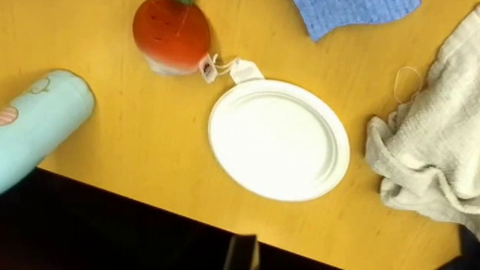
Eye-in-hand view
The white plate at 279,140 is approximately 17.3 centimeters in width.
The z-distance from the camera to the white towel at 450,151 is 50.9 centimeters.
